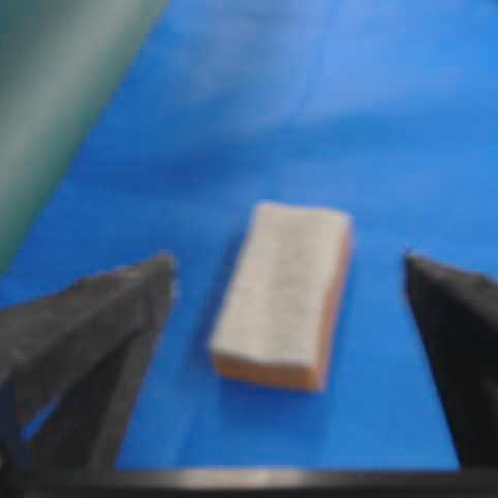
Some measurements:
The object referred to as the sponge is roughly 0.101 meters long.
Measured across, the sponge comes to 0.062 meters.
